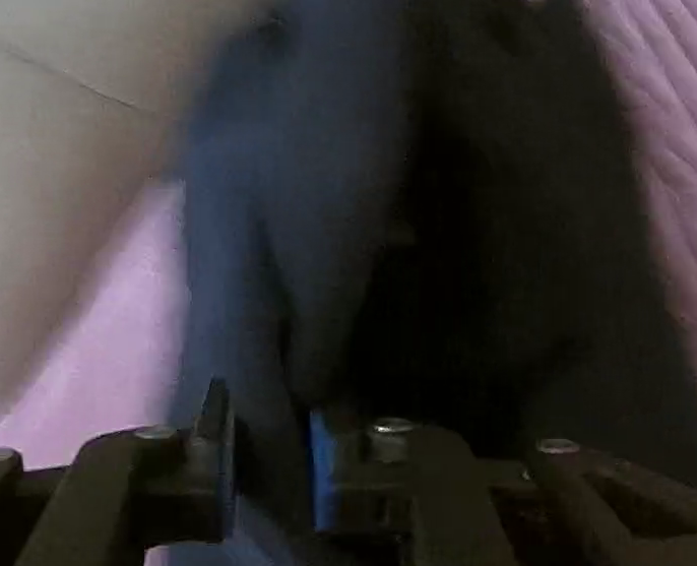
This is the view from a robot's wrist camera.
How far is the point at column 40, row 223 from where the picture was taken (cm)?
Somewhere near 72.2 cm.
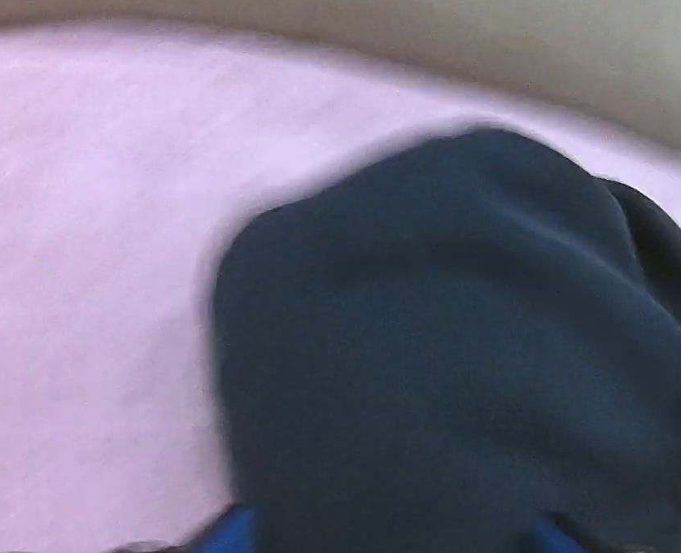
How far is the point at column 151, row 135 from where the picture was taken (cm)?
Somewhere near 41.7 cm.
